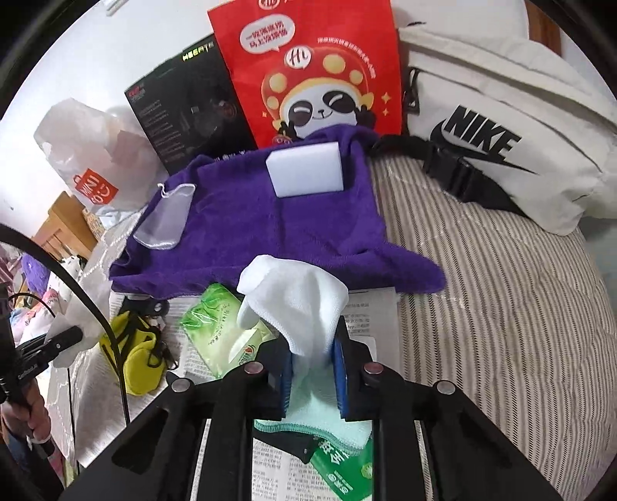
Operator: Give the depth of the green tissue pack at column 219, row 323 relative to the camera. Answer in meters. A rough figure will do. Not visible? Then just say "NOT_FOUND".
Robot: 0.17
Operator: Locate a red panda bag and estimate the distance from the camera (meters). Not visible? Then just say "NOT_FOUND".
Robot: column 308, row 66, 0.23 metres
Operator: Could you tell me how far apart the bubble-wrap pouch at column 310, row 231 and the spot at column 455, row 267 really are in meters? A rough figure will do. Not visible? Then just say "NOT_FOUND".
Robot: NOT_FOUND
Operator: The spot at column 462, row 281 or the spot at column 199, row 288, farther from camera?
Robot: spot at column 199, row 288
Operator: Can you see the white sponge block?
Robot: Yes.
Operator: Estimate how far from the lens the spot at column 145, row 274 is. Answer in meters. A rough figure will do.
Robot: 0.21
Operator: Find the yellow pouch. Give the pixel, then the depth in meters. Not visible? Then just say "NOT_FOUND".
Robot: column 134, row 358, 0.16 metres
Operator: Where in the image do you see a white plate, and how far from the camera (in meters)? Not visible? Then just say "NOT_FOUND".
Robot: NOT_FOUND
